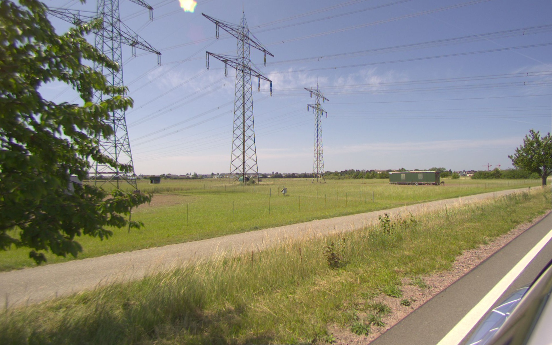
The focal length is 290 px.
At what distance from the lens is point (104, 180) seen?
129ft

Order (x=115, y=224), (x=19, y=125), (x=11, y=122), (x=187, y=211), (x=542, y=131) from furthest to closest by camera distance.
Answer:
(x=542, y=131), (x=187, y=211), (x=115, y=224), (x=11, y=122), (x=19, y=125)

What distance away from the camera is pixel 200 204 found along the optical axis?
2367 cm

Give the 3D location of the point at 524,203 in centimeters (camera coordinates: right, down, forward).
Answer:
(1269, 167, 1435)

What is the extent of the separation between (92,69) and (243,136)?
66.1 metres

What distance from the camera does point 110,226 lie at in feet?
46.0

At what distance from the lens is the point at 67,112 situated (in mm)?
2789

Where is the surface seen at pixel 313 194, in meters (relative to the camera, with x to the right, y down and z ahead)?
(5.16, 3.04, 35.87)

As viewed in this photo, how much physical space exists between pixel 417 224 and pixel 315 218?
246 inches

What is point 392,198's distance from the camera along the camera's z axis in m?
28.6

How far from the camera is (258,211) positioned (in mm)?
18565

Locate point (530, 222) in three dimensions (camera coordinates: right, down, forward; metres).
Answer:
(7.85, 1.56, 8.70)

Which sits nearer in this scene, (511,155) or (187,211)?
(187,211)

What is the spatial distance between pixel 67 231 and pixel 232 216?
25.2 feet

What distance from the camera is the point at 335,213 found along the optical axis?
57.9 feet

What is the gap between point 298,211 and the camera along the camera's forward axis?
18625 mm

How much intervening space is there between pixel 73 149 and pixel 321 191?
122 feet

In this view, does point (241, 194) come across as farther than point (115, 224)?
Yes

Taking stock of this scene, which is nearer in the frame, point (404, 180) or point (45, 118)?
point (45, 118)

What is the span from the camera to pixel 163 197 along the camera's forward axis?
33026mm

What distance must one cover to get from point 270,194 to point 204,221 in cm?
2089

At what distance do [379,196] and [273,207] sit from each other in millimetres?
15275

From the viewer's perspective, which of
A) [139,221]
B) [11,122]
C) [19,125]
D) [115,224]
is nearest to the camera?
[19,125]
